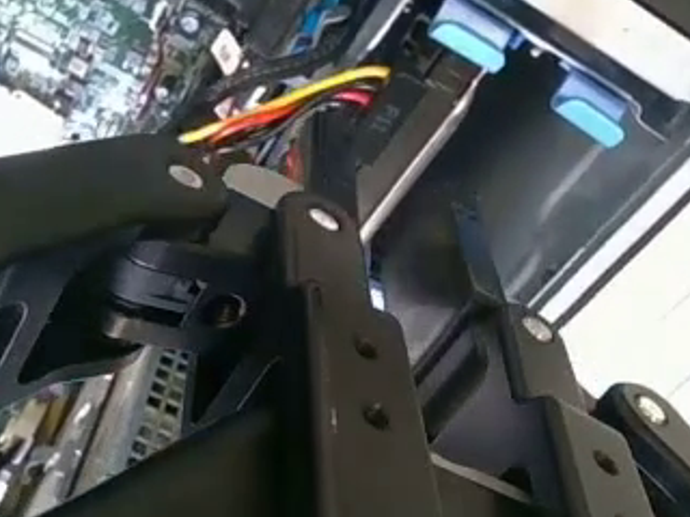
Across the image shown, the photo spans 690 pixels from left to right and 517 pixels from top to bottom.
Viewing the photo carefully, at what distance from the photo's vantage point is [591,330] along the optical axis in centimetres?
42.5

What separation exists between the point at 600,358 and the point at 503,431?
0.347 metres

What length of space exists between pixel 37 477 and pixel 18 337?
36.0 centimetres

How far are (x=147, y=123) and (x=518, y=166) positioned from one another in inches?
6.29

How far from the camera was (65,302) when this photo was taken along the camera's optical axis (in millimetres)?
100

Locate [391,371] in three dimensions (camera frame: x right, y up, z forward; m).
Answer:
(0.005, -0.012, 0.092)

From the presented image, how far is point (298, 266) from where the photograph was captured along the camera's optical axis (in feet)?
0.336

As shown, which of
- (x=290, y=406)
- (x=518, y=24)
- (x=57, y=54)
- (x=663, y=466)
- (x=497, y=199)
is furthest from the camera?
(x=57, y=54)

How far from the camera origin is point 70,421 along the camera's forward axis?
39.9 cm

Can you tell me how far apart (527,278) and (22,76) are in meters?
0.220

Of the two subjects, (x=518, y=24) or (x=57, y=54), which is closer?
(x=518, y=24)

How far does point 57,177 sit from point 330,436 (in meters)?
0.044

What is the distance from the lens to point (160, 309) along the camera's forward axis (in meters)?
0.106

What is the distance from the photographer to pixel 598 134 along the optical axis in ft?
0.595

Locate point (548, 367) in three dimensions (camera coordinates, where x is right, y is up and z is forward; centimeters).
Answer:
(2.8, -1.5, 11.6)

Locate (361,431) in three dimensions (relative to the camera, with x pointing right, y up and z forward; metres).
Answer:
(0.002, -0.016, 0.081)

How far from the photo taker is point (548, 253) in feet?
0.731

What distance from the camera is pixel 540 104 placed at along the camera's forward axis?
261mm

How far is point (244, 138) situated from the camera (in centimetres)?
18.5

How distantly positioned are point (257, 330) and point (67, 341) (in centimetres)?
2.2

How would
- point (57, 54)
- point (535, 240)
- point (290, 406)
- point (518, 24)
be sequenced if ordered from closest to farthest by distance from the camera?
point (290, 406) → point (518, 24) → point (535, 240) → point (57, 54)

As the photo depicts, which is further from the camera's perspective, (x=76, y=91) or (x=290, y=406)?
(x=76, y=91)

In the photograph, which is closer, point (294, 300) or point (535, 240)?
point (294, 300)
